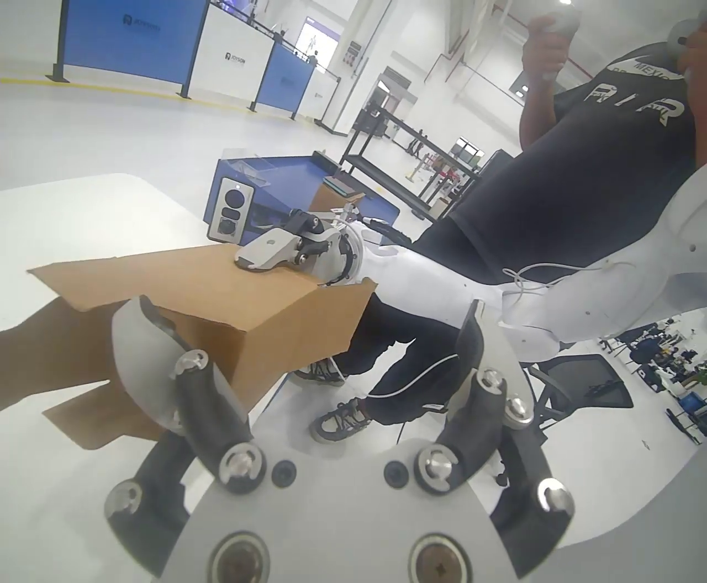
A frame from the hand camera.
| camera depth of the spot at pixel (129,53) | 8 feet |
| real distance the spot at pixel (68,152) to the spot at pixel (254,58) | 11 feet |
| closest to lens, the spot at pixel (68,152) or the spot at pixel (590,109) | the spot at pixel (590,109) |
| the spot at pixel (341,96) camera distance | 18 feet |
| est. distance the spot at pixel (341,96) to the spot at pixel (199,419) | 22 feet |
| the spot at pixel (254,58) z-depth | 12 feet |
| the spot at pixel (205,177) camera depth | 7 feet |
